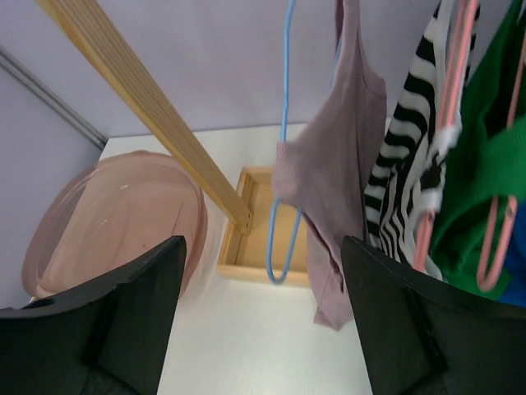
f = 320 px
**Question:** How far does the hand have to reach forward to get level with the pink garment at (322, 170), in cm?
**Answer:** Something like 12.8 centimeters.

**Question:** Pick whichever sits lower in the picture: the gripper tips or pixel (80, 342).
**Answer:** Pixel (80, 342) is lower in the picture.

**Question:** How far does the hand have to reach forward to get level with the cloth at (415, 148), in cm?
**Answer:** Something like 23.2 centimeters.

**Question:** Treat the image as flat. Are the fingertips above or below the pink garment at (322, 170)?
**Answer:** In the image, the fingertips are below the pink garment at (322, 170).

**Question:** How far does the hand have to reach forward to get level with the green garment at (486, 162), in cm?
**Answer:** Something like 7.7 centimeters.

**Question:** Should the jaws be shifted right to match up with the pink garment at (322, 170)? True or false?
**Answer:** True.

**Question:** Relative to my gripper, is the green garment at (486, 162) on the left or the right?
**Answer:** Hmm, right.

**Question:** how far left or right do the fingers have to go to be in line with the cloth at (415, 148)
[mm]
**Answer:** 193 millimeters to the right to line up with the cloth at (415, 148).

